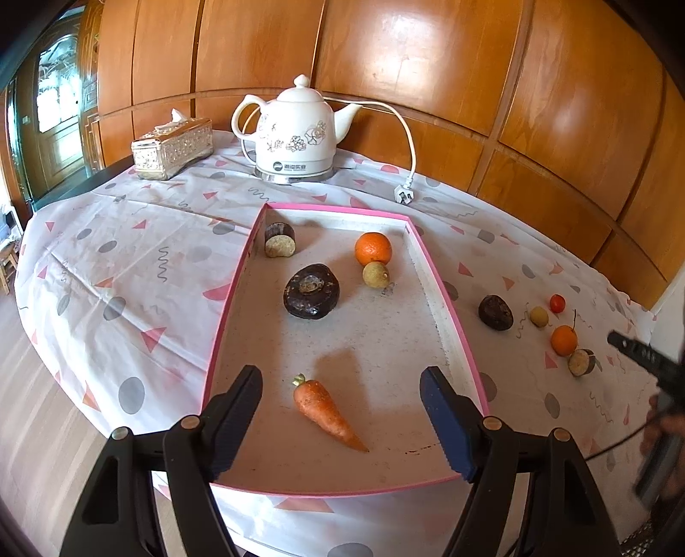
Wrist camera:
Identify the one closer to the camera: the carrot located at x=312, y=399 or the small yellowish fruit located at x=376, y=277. the carrot
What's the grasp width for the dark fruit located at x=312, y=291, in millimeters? 48 mm
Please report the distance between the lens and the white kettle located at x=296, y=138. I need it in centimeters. 36.4 cm
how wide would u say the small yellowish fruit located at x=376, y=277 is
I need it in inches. 1.0 in
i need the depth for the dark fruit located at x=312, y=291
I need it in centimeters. 21.0 cm
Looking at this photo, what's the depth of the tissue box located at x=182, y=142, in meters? 0.402 m
